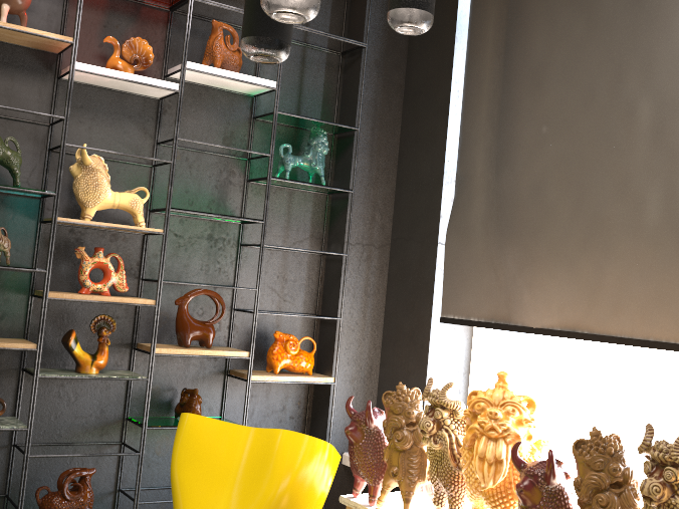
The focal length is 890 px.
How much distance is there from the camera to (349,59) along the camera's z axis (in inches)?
194

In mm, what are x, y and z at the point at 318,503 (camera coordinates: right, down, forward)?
(-75, 929, 3357)

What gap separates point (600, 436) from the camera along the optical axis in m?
2.72

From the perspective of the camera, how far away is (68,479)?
403 cm

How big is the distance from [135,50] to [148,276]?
3.56ft

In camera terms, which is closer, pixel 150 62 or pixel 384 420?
pixel 384 420

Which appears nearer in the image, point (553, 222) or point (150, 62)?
point (553, 222)

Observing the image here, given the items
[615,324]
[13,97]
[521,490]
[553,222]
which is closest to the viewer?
[521,490]

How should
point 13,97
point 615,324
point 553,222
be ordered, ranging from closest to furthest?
1. point 615,324
2. point 553,222
3. point 13,97

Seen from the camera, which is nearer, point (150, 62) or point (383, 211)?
point (150, 62)

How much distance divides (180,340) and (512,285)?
1.62m

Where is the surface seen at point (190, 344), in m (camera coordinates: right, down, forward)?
(-0.71, 0.43, 4.33)

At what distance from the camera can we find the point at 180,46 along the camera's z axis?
4.48 meters

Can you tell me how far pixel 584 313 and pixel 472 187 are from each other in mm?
981

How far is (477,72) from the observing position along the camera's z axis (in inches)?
174

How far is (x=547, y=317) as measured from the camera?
3819mm

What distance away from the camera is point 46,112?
417cm

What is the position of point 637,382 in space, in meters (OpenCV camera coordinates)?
(1.26, 0.54, 3.72)

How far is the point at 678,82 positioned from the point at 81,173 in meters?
2.58

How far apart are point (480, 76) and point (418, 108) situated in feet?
1.72

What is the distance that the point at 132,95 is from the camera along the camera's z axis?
437 cm

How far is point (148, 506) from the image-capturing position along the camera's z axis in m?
4.44

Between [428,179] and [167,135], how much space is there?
136 centimetres
